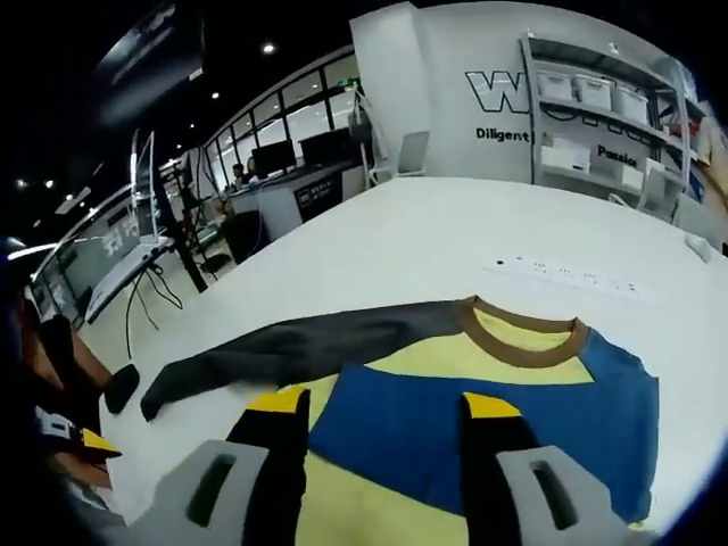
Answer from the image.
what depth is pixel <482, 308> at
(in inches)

9.3in.

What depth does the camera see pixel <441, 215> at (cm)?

49.2cm.

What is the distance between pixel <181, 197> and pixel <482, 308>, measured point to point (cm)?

304.4cm.

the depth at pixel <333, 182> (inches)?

81.7in.

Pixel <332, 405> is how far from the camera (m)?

0.172m.

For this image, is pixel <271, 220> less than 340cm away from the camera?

Yes.

